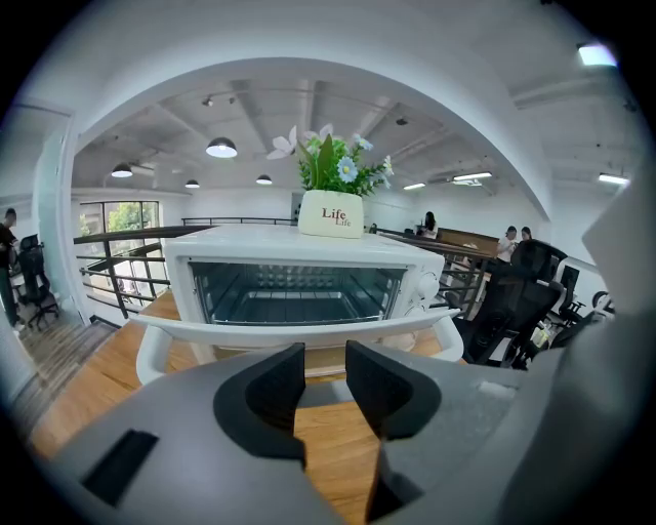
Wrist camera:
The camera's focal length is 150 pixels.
* **d(point (319, 291), point (221, 322)) (cm):** 28.1
* **point (392, 147) distance from viewpoint (cm):** 352.2
* **shallower of point (270, 149) and point (221, 322):** point (221, 322)
* **measured depth of point (364, 311) (cm):** 35.7
* **point (382, 259) observed depth (cm):** 20.4
* **point (319, 291) observed depth (cm):** 46.4
* **camera range to point (441, 264) (cm):** 23.5
* **point (364, 311) to point (382, 259) straight line (cm):** 19.4
